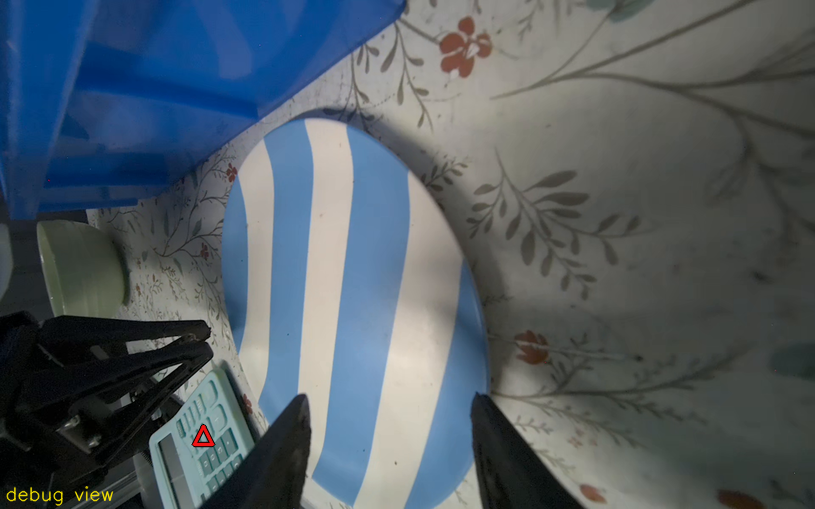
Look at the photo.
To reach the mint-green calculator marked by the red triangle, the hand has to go left.
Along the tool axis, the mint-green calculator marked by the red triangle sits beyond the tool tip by 10 cm.
